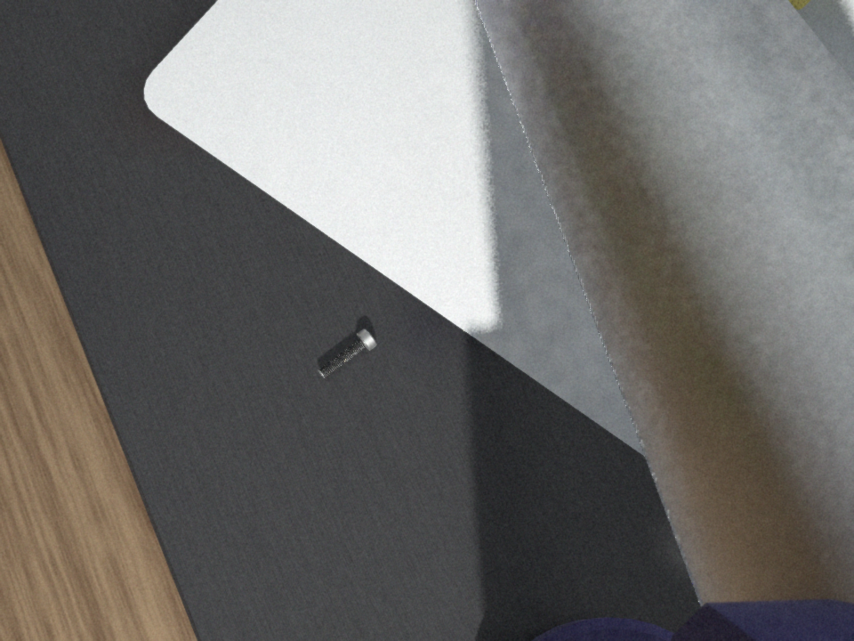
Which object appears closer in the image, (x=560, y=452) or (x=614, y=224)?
(x=614, y=224)

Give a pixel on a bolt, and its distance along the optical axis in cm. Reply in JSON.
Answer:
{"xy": [349, 352], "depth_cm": 43.3}

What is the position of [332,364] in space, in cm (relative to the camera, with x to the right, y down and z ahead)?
(-4.1, 1.9, 43.2)

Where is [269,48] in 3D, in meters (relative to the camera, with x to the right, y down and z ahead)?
(-0.076, -0.132, 0.484)

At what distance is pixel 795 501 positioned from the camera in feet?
0.375

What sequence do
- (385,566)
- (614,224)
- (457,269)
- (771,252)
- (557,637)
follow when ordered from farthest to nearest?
(457,269) > (385,566) > (557,637) > (614,224) > (771,252)

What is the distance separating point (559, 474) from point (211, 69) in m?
0.252

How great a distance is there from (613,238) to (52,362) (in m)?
1.123

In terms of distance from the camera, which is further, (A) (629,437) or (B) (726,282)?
(A) (629,437)

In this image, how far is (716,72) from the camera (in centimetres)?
15.7

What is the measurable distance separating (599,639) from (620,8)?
263mm

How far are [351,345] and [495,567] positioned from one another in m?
0.112

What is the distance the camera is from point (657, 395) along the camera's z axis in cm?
14.0

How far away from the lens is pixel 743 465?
0.400ft

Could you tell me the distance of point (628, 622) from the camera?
37.6 cm

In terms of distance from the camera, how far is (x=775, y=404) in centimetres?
12.1

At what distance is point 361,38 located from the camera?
0.486 meters

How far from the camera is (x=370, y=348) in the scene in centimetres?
43.4
